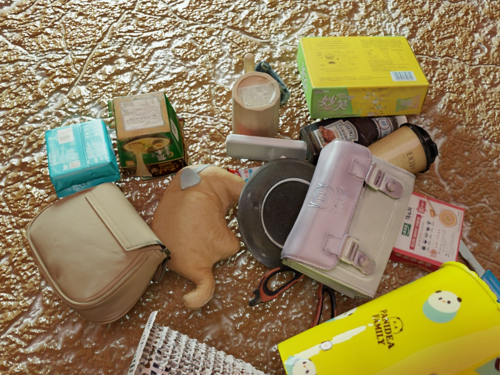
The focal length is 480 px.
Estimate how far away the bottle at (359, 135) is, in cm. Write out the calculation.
Opposite edges: (307, 151), (405, 116)
Actual span: about 18.7 cm
Span in the image = sqrt((405 - 307)^2 + (151 - 116)^2) = 104 px
Distance from the camera = focal length * actual span / span in the image = 480 * 18.7 / 104 = 86.3 cm
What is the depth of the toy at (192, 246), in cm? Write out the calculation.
Opposite edges: (244, 181), (184, 303)
Actual span: about 20.5 cm
Span in the image = sqrt((244 - 184)^2 + (303 - 181)^2) = 136 px
Distance from the camera = focal length * actual span / span in the image = 480 * 20.5 / 136 = 72.4 cm
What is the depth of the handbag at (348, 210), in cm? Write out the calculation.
Opposite edges: (367, 148), (314, 280)
Actual span: about 20.8 cm
Span in the image = sqrt((367 - 314)^2 + (280 - 148)^2) = 142 px
Distance from the camera = focal length * actual span / span in the image = 480 * 20.8 / 142 = 70.3 cm
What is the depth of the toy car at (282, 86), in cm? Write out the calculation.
Opposite edges: (258, 62), (287, 100)
Actual span: about 8.9 cm
Span in the image = sqrt((287 - 258)^2 + (100 - 62)^2) = 48 px
Distance from the camera = focal length * actual span / span in the image = 480 * 8.9 / 48 = 89.0 cm
